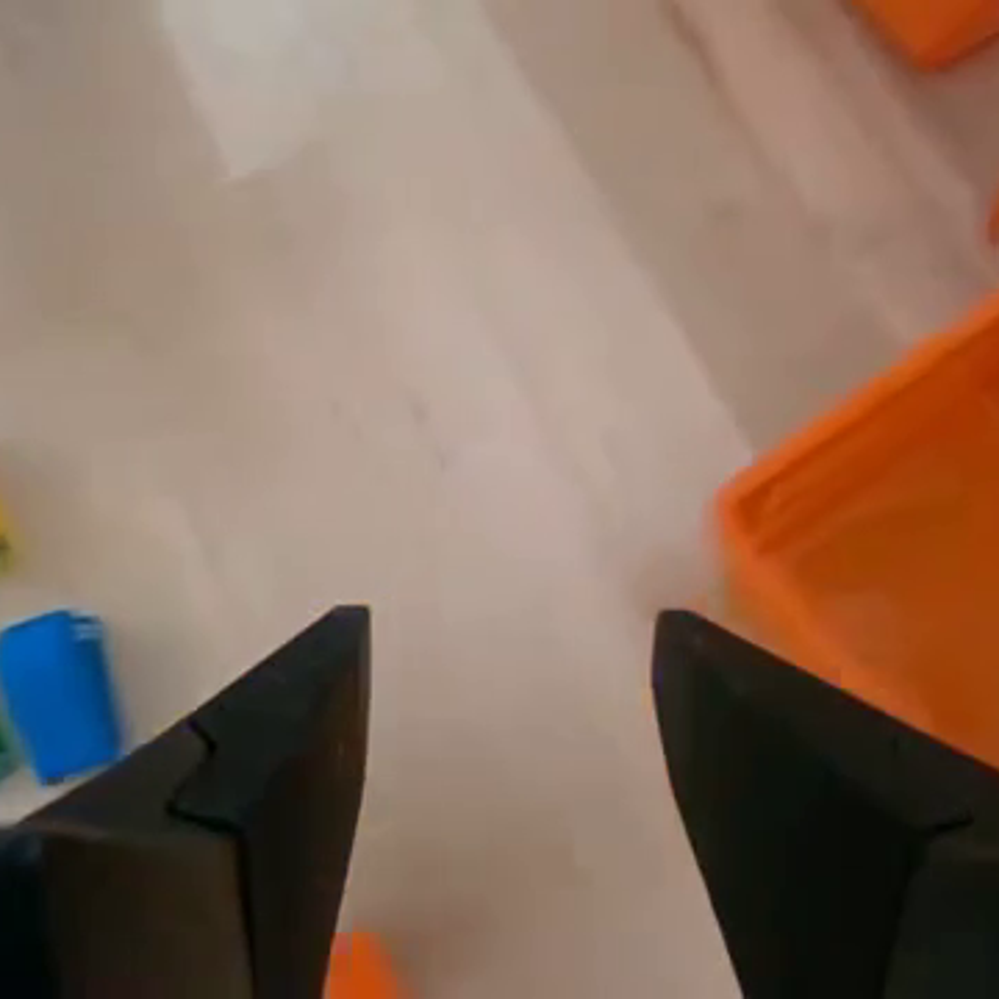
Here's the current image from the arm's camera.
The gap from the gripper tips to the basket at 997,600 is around 0.168m.
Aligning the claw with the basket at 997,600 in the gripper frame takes 0.127m to the right and 0.044m down.
